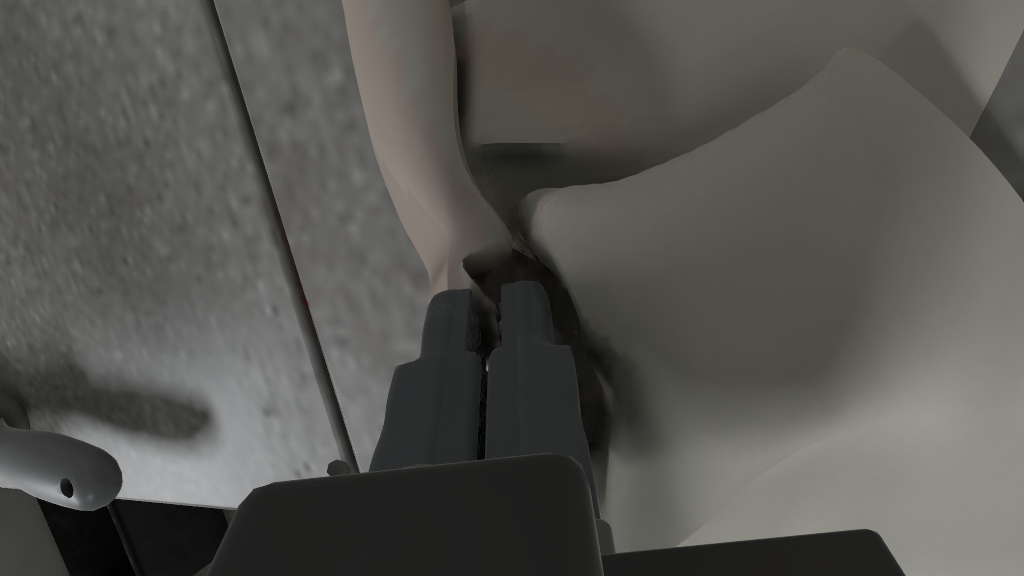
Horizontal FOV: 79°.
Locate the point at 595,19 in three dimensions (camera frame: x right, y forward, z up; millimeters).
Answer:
(20, 147, 63)

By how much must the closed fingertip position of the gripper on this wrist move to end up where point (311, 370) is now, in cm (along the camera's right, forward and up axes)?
(-6.9, 7.2, -1.9)

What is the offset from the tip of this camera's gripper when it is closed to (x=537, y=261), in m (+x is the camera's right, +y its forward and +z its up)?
(0.011, 0.001, 0.018)

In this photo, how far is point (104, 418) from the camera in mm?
310

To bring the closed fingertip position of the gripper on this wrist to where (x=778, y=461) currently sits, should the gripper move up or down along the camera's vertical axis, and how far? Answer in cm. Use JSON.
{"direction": "down", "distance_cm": 2.5}

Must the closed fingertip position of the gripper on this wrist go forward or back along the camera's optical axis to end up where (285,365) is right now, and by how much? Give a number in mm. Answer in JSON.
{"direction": "forward", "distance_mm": 78}

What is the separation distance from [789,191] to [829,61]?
41 mm

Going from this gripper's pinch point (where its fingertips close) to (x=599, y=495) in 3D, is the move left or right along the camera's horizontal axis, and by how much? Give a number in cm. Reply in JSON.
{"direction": "right", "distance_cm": 2.5}

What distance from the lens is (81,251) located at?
10.96 inches

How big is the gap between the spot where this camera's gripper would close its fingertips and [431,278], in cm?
2.5

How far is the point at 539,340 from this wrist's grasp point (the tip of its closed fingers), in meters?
0.033

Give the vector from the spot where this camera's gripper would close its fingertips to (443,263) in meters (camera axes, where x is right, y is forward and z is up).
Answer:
(-0.013, 0.003, 0.018)

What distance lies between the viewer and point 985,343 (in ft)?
0.375

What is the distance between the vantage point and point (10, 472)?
0.954 ft

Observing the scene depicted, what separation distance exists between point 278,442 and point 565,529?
0.753 ft

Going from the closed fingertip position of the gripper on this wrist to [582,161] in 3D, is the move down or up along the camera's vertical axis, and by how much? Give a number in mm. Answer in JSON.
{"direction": "up", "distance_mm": 42}

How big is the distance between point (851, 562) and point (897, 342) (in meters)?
0.060

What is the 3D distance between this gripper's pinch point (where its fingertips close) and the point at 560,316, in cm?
2.3

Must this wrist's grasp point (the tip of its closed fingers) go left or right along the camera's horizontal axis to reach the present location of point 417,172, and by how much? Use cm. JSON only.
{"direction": "left", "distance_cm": 1.8}

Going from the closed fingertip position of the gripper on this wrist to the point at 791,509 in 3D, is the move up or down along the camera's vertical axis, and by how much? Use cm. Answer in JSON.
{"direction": "down", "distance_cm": 4.1}
